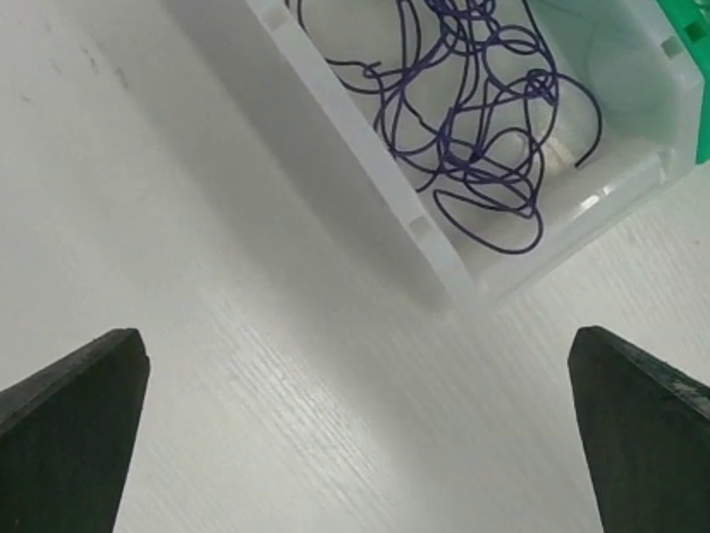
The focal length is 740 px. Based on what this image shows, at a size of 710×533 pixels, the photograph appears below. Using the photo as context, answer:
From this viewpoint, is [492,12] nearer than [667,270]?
Yes

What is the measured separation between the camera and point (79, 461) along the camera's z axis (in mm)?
114

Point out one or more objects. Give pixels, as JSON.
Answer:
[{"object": "clear bin", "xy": [265, 4]}, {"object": "purple wires", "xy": [451, 73]}]

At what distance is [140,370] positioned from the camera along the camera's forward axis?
0.482 ft

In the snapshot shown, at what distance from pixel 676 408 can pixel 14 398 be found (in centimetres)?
9.0

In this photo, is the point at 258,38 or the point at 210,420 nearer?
the point at 258,38

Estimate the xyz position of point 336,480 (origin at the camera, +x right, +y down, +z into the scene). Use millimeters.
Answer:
(-9, 102, 358)

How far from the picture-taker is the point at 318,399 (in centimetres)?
35.3

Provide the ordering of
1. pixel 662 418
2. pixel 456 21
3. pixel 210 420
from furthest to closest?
1. pixel 210 420
2. pixel 456 21
3. pixel 662 418

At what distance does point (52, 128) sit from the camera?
0.330m

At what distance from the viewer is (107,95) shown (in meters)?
0.330

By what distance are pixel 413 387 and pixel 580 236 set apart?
0.106 metres

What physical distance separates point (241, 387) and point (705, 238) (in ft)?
0.763

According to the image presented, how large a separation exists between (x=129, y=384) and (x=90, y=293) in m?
0.217

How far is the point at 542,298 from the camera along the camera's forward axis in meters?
0.353

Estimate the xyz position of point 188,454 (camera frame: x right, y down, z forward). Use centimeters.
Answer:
(-7.8, 8.8, 35.3)

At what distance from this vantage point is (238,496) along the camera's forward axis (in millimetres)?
357

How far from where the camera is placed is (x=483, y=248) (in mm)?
325
